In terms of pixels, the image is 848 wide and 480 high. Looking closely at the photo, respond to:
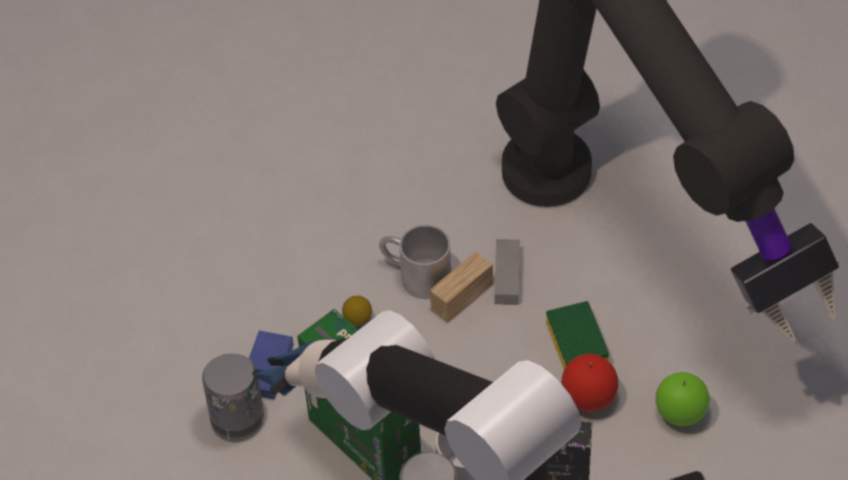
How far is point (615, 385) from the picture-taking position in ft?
9.44

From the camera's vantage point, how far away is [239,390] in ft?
9.26

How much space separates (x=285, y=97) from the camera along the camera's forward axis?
3284 mm

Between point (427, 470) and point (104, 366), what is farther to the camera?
point (104, 366)

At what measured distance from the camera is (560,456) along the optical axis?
8.812ft

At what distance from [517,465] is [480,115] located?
1220 millimetres

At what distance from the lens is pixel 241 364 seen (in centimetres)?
284.7

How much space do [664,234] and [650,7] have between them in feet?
1.73

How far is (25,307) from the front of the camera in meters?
3.05

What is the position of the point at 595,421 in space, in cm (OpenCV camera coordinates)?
(23.3, 24.7, 290.3)

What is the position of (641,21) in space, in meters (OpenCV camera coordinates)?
(0.270, -0.271, 2.651)

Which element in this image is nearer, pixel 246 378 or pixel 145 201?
pixel 246 378

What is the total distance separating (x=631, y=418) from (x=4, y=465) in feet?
2.80

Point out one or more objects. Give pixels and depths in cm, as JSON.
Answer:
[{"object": "sponge", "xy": [575, 332], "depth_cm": 296.1}, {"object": "mug", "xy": [420, 258], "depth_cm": 307.5}]

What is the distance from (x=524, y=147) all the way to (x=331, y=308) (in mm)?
359

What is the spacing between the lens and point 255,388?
283.9 centimetres

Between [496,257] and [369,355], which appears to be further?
[496,257]

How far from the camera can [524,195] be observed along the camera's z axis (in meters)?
3.12
